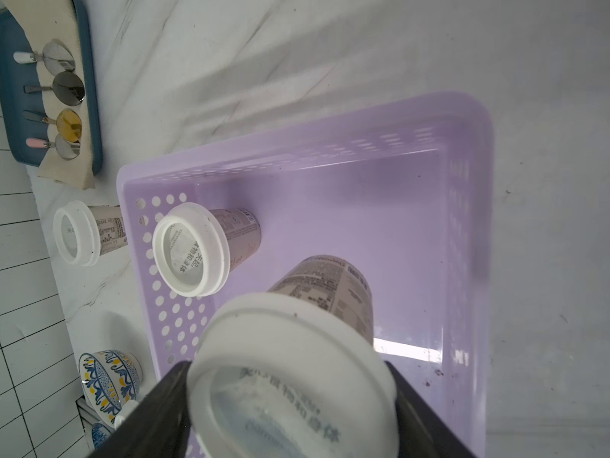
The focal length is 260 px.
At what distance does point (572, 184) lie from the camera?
0.157 metres

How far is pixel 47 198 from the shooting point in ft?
1.473

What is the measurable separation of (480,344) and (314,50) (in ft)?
0.673

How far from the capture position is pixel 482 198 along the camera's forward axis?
11.0cm

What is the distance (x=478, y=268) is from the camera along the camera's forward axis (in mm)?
116

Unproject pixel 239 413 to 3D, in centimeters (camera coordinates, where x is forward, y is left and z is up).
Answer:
(7.8, 2.1, -5.3)

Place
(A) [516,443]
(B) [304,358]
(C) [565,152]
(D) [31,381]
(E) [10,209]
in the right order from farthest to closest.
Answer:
(D) [31,381] → (E) [10,209] → (A) [516,443] → (C) [565,152] → (B) [304,358]

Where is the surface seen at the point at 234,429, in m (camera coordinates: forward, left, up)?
(0.081, 0.023, -0.060)

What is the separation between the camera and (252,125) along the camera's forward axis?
233mm

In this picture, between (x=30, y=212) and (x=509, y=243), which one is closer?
(x=509, y=243)

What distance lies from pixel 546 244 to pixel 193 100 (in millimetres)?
306

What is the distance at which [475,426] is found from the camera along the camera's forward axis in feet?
0.415

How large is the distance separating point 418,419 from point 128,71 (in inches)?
15.48

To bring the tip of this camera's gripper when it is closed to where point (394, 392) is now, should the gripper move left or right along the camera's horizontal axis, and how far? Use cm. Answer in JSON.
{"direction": "right", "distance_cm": 3.4}

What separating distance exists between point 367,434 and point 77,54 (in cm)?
46.5

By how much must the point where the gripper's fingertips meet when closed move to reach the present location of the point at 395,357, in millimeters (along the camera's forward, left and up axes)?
(126, -82, -49)

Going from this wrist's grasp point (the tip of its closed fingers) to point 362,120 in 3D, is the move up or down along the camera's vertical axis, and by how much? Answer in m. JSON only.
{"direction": "up", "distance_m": 0.097}

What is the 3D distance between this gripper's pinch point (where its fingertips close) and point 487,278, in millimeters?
92

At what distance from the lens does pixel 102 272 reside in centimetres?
40.9

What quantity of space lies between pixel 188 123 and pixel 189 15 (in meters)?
0.092

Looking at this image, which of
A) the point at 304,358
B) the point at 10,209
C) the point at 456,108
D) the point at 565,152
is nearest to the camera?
the point at 304,358

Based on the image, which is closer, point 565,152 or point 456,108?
point 456,108

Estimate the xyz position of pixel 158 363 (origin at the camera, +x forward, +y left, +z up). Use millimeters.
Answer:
(241, 145, -124)

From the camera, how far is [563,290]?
0.553 ft

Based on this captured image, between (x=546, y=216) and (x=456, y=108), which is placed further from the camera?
(x=546, y=216)

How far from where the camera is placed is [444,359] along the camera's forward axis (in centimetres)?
20.5

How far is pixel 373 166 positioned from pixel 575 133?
4.19 inches
